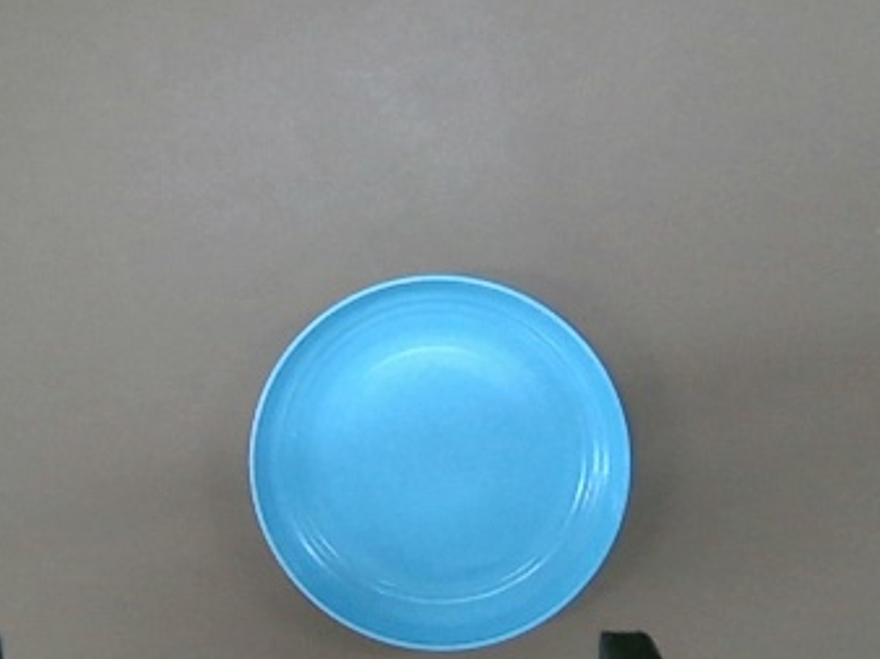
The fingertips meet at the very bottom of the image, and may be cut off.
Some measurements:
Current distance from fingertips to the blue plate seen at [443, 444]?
The blue plate seen at [443, 444] is located 382 millimetres from the end effector's fingertips.
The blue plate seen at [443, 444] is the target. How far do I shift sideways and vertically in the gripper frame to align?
Aligning the claw with the blue plate seen at [443, 444] in the end effector's frame takes 51 millimetres right and 61 millimetres down.
